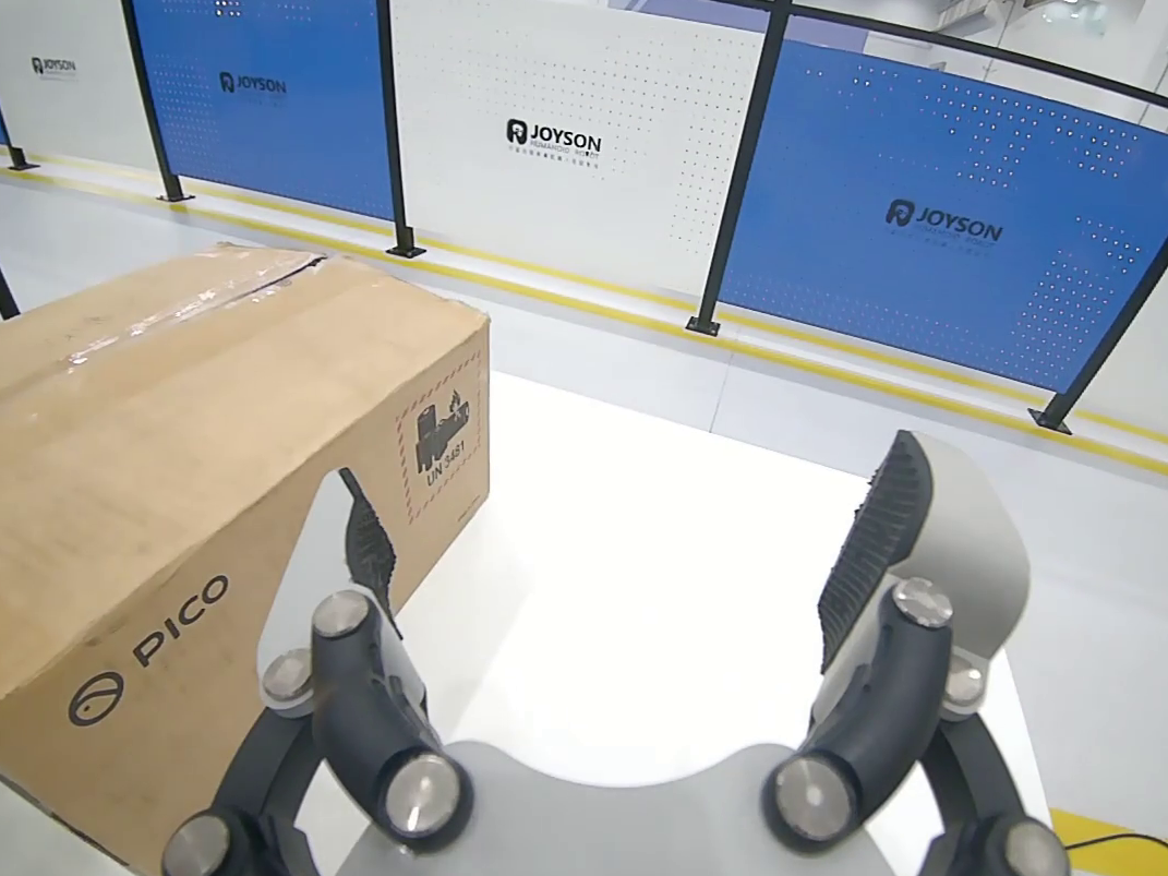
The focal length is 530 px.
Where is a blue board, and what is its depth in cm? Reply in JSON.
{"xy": [929, 212], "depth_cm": 184.8}
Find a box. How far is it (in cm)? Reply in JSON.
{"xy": [192, 444], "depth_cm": 22.2}
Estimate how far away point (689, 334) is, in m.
2.15
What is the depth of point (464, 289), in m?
2.17
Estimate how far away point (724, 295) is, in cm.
223.5
